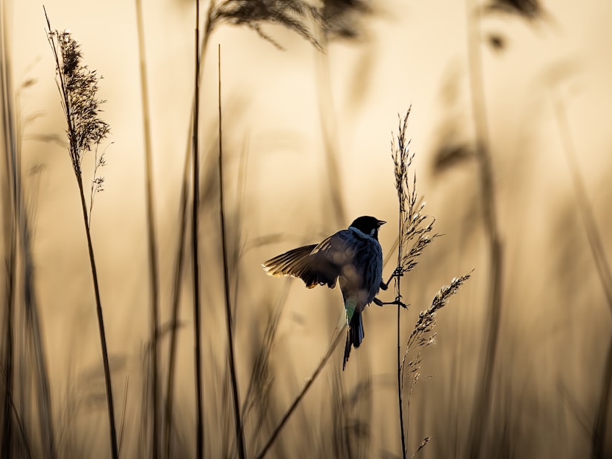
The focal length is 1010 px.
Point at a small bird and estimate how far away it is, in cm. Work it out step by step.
Position in the image: (342, 267)
Opposite edges: (306, 245), (405, 307)
Span in the image = √((405 - 306)² + (307 - 245)²) = 117 px
True span ≈ 11.5 cm
Distance from the camera = focal length · true span / span in the image = 1010 · 11.5 / 117 = 99.3 cm
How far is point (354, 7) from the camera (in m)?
1.239
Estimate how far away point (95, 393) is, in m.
1.335
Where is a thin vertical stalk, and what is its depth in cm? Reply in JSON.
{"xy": [77, 160], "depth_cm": 95.3}
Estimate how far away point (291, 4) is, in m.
1.165
